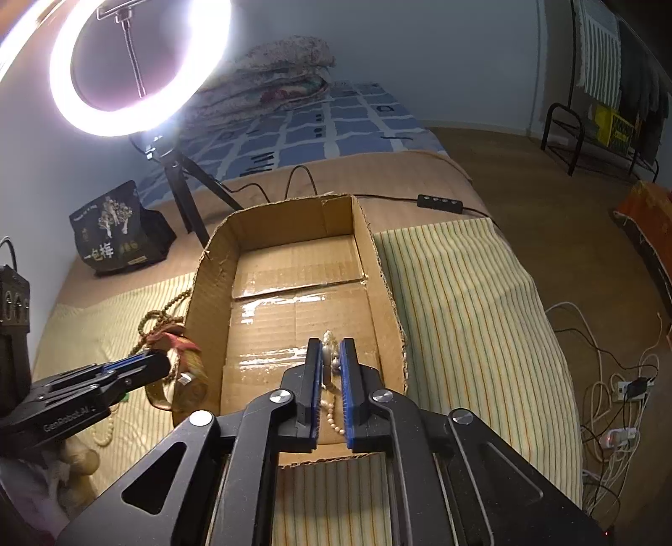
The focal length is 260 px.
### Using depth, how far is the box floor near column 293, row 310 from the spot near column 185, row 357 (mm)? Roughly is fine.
138 millimetres

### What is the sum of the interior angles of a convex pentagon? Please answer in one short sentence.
The interior angles of a convex pentagon sum to 540 degrees.

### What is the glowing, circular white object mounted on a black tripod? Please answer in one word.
Light

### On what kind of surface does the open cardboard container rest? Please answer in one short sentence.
It rests on a cream-coloured striped cloth.

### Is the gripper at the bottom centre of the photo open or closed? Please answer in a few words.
Nearly closed, around an item

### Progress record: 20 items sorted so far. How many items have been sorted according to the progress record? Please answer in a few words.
20 items

